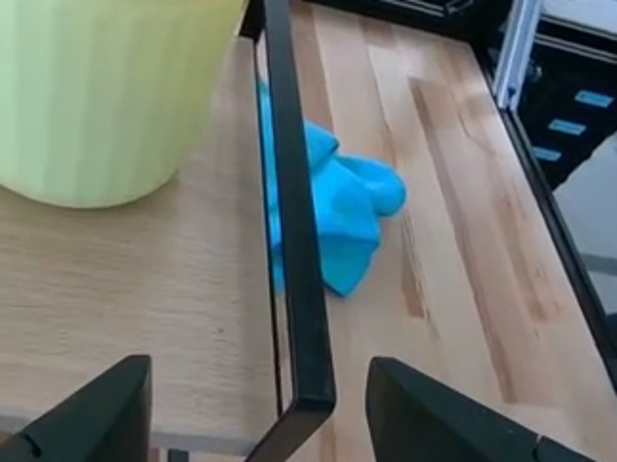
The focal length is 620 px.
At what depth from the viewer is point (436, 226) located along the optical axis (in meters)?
0.498

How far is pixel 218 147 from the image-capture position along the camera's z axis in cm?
23.9

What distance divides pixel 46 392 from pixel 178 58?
94 millimetres

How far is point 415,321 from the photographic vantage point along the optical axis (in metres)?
0.426

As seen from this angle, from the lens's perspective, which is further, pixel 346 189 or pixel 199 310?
pixel 346 189

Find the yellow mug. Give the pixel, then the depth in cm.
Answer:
[92, 54], 14.7 cm

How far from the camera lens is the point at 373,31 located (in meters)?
0.656

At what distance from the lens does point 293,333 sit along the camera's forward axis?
0.156 meters

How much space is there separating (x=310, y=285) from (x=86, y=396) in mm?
92

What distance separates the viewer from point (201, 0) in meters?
0.149

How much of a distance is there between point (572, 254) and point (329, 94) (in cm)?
24.0

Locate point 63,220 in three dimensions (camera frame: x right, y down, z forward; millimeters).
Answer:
(-79, -4, 191)

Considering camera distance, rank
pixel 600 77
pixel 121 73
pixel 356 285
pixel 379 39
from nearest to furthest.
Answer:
pixel 121 73, pixel 356 285, pixel 379 39, pixel 600 77

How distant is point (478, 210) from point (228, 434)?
0.402 meters

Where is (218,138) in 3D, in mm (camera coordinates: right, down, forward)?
(-36, -36, 243)

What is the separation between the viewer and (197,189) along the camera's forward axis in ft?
0.726

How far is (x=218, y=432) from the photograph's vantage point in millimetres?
167

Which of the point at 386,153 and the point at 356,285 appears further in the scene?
the point at 386,153
